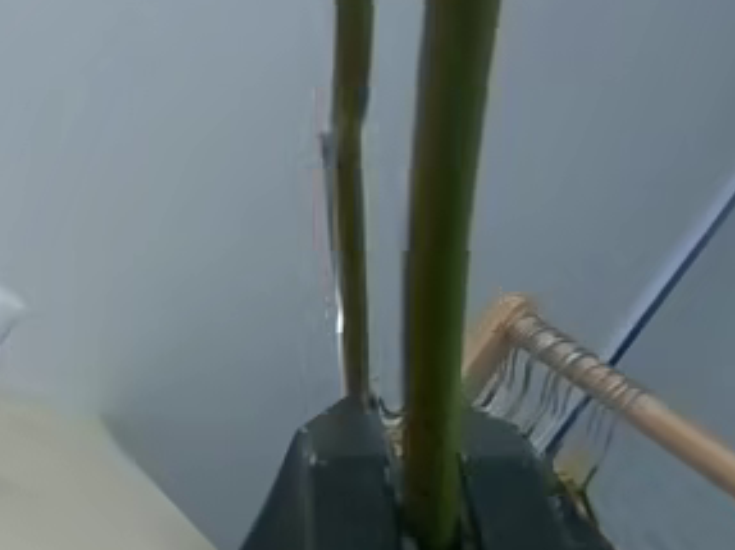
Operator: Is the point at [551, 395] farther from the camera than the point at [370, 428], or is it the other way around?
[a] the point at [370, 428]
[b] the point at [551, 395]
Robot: [b]
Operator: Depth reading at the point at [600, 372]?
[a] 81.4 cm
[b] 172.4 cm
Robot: [a]
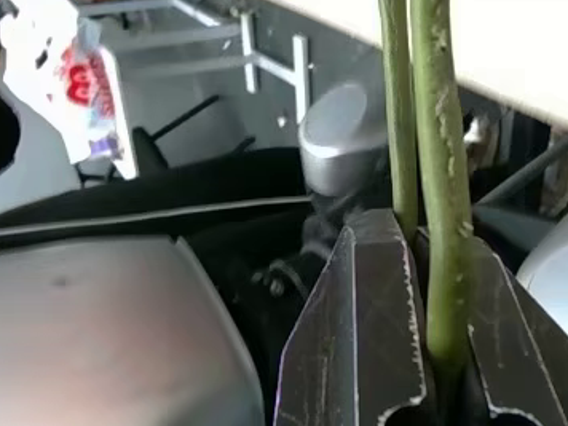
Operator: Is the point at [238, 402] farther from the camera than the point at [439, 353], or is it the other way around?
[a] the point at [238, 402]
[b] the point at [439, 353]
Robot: [a]
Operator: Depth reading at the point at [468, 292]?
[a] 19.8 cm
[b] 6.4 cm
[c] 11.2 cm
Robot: [b]
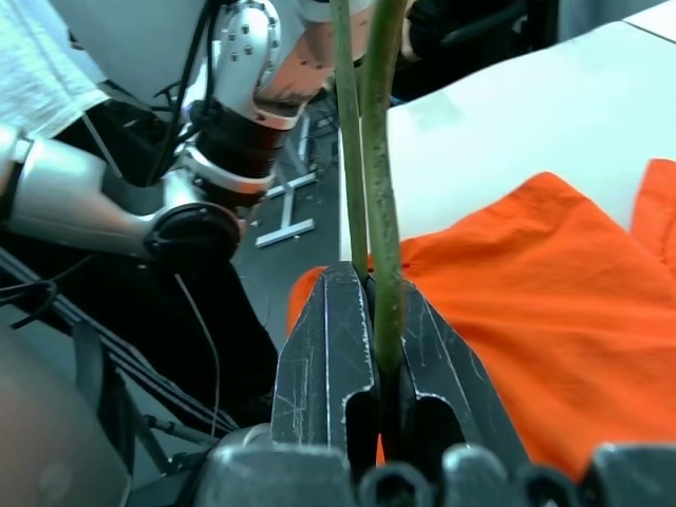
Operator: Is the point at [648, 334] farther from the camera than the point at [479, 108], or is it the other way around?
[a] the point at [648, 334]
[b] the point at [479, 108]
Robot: [b]
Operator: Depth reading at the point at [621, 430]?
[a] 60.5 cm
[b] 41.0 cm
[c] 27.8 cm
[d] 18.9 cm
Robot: [d]
